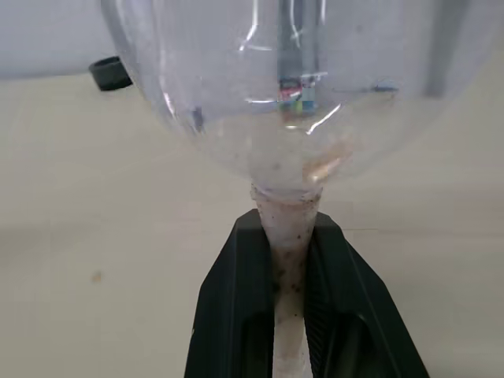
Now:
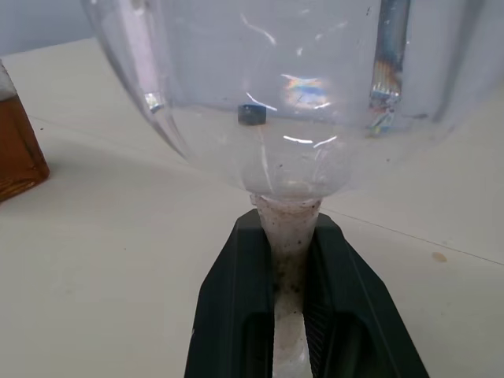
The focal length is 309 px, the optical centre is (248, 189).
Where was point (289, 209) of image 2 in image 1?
moved
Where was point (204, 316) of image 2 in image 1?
on the gripper
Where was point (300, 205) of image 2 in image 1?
moved
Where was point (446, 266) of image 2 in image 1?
hidden
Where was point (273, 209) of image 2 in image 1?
moved
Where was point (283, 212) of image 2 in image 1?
moved
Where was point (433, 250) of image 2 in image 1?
hidden
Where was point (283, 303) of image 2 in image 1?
on the gripper
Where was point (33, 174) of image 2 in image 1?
out of view
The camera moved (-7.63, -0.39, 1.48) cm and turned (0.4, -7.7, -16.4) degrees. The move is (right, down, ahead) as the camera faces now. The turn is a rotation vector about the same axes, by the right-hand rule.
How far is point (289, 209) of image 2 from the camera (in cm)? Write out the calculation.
Same point in image 1: it moved, so can't triangulate
Depth ≈ 6.7 cm
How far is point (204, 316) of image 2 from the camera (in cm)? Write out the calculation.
Same point in image 1: it moves with the camera, so can't triangulate
Depth ≈ 5.9 cm
